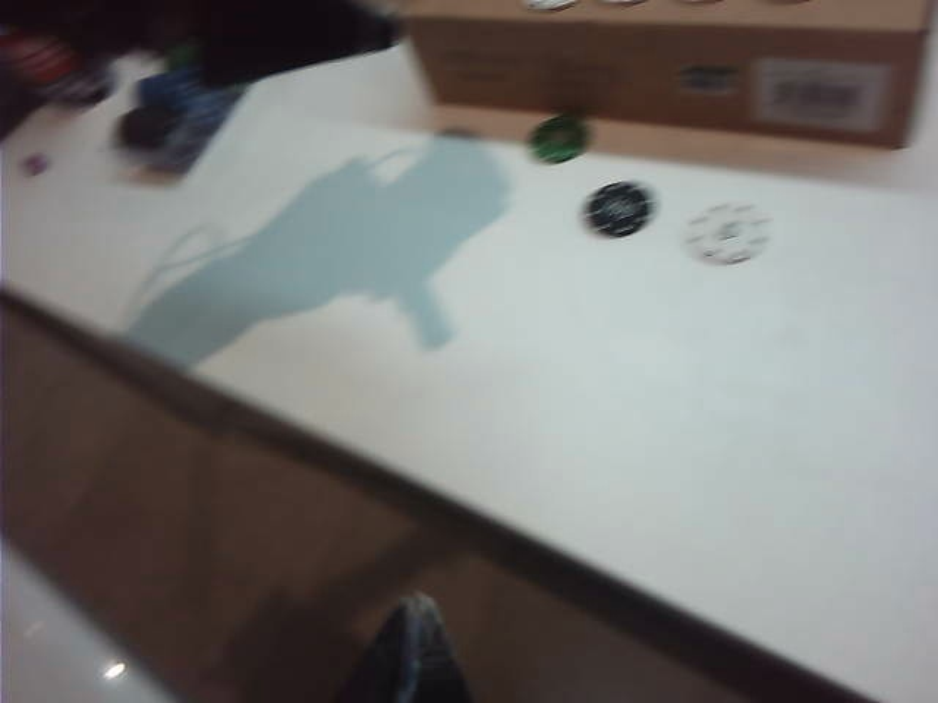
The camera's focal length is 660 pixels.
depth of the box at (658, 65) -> roughly 361 millimeters
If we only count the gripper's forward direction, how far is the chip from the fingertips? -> roughly 360 millimeters
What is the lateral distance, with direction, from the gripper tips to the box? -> 100 millimeters right
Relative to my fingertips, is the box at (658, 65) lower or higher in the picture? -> higher
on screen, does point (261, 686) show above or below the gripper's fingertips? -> below
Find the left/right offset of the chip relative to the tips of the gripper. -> 52 millimeters right
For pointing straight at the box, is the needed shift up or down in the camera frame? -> up
